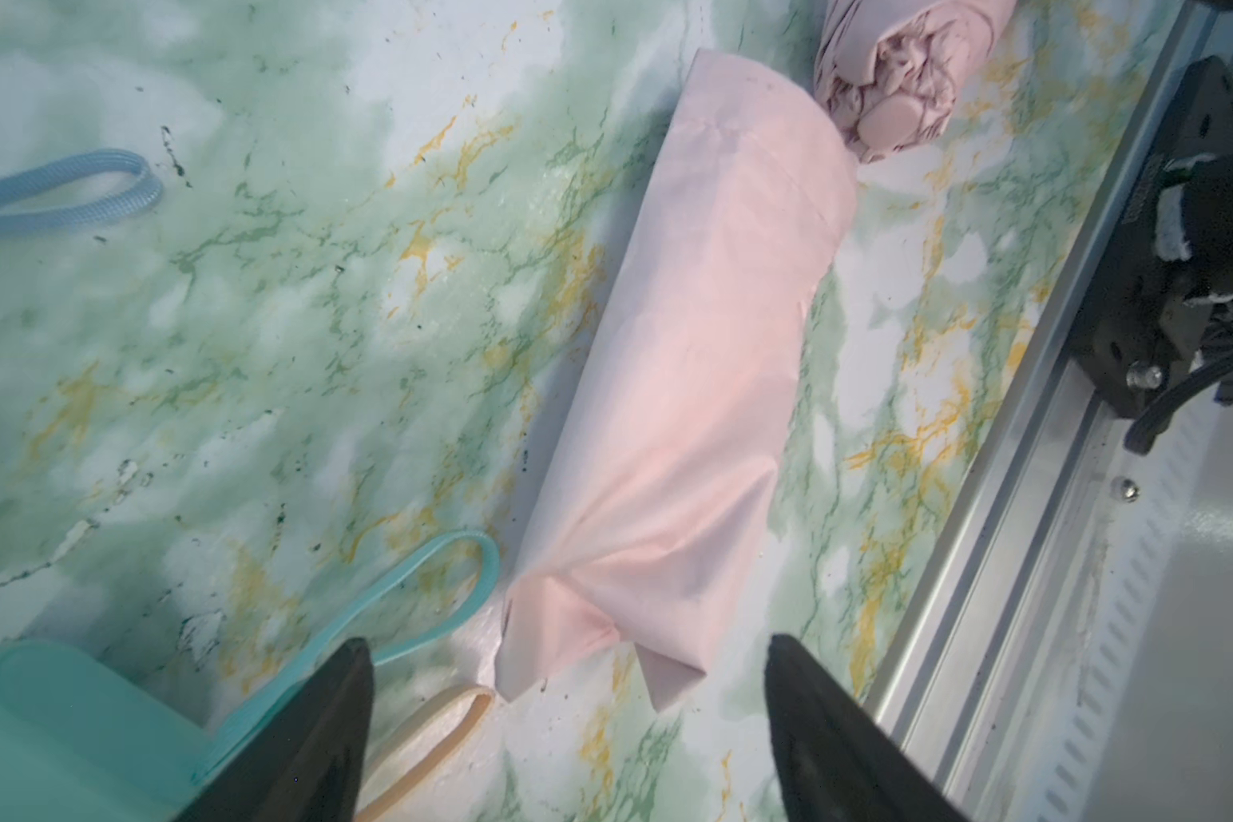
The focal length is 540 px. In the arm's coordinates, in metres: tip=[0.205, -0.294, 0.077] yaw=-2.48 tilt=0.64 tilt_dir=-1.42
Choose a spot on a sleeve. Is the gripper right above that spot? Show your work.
Sleeve: pixel (695, 375)
Spot straight below the gripper: (507, 597)
Offset right in the picture: about 0.049 m
Offset up in the picture: about 0.051 m
Picture right, in the arm's axes = (cos(yaw), sin(yaw)) = (cos(-2.48), sin(-2.48)) = (-0.789, -0.614)
Picture up, in the arm's axes = (-sin(yaw), cos(yaw)) = (0.614, -0.789)
Move = offset right * picture right + offset up * picture up = 0.049 * (-0.789, -0.614) + 0.051 * (0.614, -0.789) = (-0.007, -0.070) m
Target = tip + move = (0.205, -0.294) + (-0.007, -0.070) = (0.198, -0.364) m
Distance to move = sqrt((-0.007)^2 + (-0.070)^2) = 0.070 m
Lined up (within 0.02 m)? 0.070 >= 0.02, so no
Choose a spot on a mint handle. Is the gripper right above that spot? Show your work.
Mint handle: pixel (16, 747)
Spot straight below the gripper: (507, 597)
Offset right in the picture: about -0.090 m
Offset up in the picture: about -0.013 m
Picture right, in the arm's axes = (cos(yaw), sin(yaw)) = (cos(-2.48), sin(-2.48)) = (-0.789, -0.614)
Picture up, in the arm's axes = (-sin(yaw), cos(yaw)) = (0.614, -0.789)
Move = offset right * picture right + offset up * picture up = -0.090 * (-0.789, -0.614) + (-0.013) * (0.614, -0.789) = (0.063, 0.066) m
Target = tip + move = (0.205, -0.294) + (0.063, 0.066) = (0.268, -0.228) m
Distance to move = sqrt(0.063^2 + 0.066^2) = 0.091 m
Lined up (within 0.02 m)? 0.091 >= 0.02, so no
